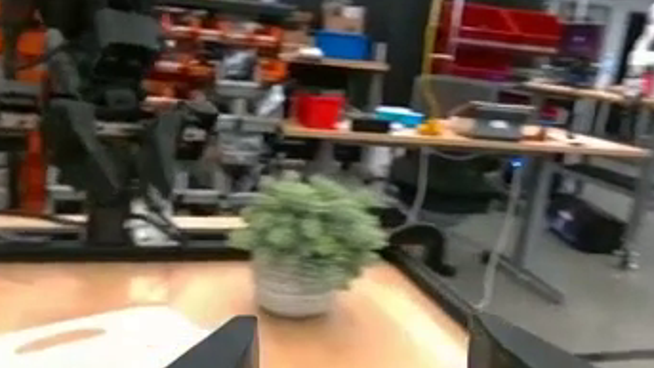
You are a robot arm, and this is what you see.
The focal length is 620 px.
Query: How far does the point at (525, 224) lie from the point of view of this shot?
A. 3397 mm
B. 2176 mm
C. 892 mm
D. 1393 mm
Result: A.
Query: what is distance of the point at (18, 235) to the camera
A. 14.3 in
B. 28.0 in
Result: B.
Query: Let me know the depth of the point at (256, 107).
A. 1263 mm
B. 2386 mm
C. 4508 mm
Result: B.
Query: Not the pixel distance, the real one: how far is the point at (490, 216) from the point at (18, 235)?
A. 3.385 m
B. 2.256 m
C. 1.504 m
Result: A.
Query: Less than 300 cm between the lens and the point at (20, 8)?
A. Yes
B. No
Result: A.
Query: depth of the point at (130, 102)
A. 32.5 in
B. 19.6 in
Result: B.
